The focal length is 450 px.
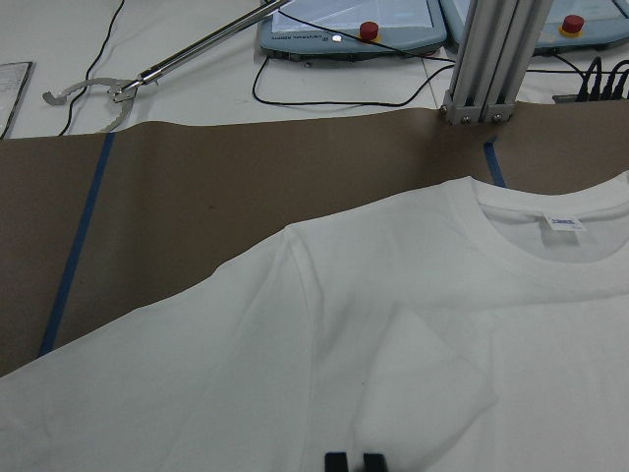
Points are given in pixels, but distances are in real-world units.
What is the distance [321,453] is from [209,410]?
8.5cm

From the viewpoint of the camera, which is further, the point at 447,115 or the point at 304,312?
the point at 447,115

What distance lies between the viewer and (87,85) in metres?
0.713

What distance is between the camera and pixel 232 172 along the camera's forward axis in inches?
18.15

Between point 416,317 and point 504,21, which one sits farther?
point 504,21

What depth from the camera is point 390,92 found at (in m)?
0.689

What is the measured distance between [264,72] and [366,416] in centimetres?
58.0

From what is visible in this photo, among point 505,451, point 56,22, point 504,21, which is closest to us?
point 505,451

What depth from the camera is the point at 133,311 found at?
0.374m

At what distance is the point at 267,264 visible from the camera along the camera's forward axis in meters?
0.394

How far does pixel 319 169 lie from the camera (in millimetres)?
459

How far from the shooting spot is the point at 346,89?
696mm

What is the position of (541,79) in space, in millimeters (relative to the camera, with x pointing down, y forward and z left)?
(-237, 692, -343)

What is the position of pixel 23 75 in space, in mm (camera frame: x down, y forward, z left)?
(-263, 748, 484)

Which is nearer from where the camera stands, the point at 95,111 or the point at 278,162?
the point at 278,162

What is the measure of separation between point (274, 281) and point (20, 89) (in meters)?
0.619

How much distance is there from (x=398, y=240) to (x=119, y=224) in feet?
0.852

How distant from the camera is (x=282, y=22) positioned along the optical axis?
748mm

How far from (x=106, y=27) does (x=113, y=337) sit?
0.690m

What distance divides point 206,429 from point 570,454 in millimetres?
245

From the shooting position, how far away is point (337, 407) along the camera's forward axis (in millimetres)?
321

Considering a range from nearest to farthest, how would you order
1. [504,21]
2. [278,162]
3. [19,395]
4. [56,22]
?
[19,395]
[504,21]
[278,162]
[56,22]

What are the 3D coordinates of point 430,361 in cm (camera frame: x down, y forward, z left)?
(9.3, 33.2, -8.4)
